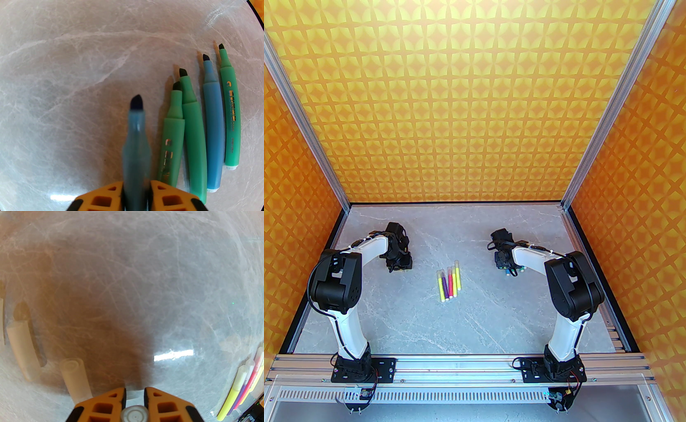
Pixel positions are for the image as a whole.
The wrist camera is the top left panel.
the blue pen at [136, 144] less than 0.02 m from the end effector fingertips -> No.
